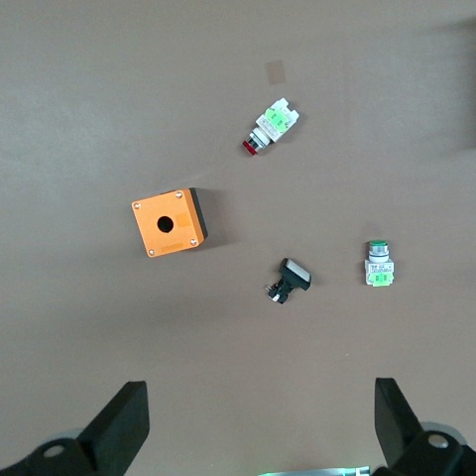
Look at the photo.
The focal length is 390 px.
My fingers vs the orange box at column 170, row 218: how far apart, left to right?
14.8 centimetres to the left
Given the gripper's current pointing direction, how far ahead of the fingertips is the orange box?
approx. 35.3 centimetres
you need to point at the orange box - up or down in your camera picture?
up
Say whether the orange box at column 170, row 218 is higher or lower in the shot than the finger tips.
higher
